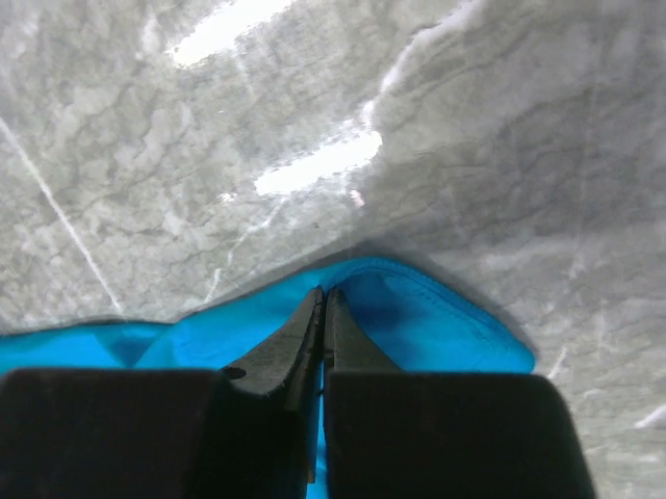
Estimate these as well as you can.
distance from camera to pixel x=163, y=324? 23.9 centimetres or so.
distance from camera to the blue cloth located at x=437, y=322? 16.5 centimetres or so.
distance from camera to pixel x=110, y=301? 24.2 centimetres or so.
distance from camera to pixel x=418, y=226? 14.3 centimetres or so.
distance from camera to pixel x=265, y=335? 19.2 centimetres or so.
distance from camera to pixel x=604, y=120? 10.5 centimetres or so.
